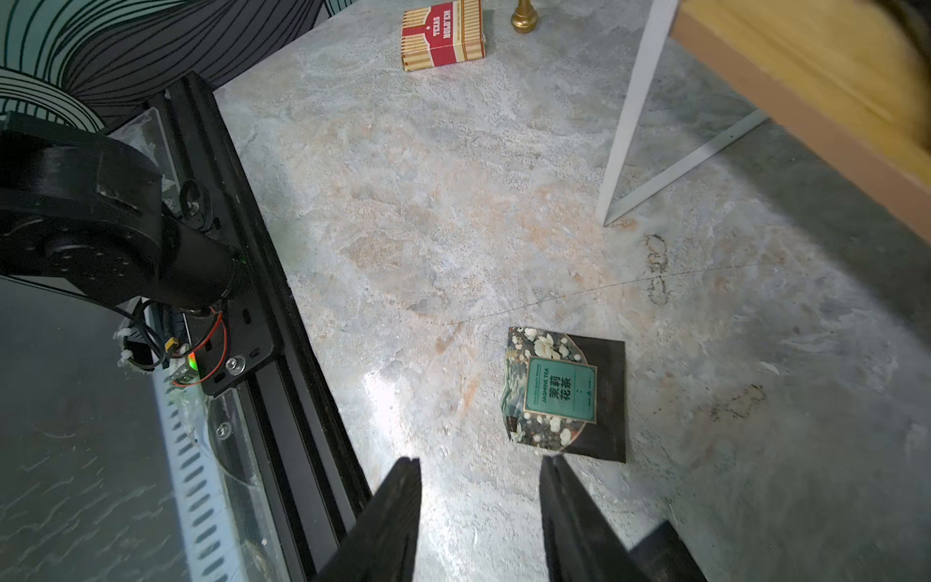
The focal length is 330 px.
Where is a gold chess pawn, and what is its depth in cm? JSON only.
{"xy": [521, 21], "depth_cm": 34.2}
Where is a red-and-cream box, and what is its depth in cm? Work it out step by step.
Pixel: (441, 35)
Edges: (401, 41), (482, 27)
Size in the image = √((482 - 401)² + (41 - 27)²) = 82 px
True size ≈ 8.7 cm
Depth = focal length × true size / size in the image = 330 × 8.7 / 82 = 35.0 cm
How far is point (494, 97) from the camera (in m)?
0.329
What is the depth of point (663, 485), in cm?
21.4
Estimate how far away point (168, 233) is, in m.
0.246
